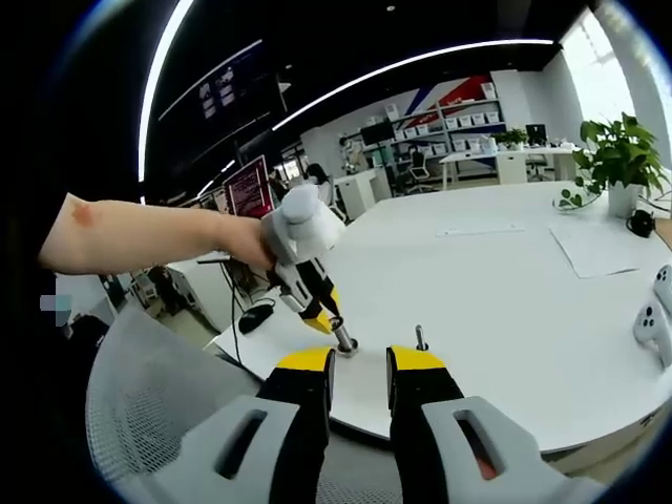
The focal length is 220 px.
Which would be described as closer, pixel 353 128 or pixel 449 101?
pixel 449 101

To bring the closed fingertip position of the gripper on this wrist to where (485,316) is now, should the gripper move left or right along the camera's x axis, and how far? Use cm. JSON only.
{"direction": "right", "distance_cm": 21.5}

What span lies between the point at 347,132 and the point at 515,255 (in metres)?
5.899

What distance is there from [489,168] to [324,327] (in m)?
5.215

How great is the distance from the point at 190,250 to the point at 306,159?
6.127m

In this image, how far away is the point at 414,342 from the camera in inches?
12.93

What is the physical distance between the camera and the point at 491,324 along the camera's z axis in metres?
0.292

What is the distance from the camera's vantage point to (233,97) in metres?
0.582

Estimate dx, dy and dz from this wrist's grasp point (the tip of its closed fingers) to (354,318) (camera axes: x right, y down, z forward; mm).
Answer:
(-6, 84, 308)

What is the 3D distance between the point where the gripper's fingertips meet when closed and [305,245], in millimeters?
127

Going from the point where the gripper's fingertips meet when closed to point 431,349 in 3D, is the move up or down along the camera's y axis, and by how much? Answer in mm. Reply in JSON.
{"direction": "down", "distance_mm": 98}

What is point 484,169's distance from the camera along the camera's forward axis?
4083 mm

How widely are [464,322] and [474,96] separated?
5.440m

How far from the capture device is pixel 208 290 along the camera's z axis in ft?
5.754

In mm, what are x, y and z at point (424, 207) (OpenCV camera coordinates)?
(334, -196, 964)

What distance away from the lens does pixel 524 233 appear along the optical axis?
1.583 ft

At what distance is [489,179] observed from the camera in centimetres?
394.0

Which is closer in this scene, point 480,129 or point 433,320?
point 433,320

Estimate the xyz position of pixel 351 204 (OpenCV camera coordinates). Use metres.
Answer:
(-0.007, -0.812, 3.861)

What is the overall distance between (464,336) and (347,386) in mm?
198

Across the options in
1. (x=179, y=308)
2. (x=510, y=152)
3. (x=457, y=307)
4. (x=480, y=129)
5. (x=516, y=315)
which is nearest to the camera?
(x=516, y=315)

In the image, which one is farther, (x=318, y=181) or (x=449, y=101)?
(x=449, y=101)

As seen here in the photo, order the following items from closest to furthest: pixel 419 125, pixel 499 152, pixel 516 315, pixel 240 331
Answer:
pixel 516 315
pixel 240 331
pixel 499 152
pixel 419 125

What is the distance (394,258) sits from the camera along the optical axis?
0.615 m

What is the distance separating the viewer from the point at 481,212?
0.707 m

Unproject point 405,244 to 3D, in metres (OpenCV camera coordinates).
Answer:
(0.169, -0.019, 0.679)

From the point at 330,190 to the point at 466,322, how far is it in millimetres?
2555
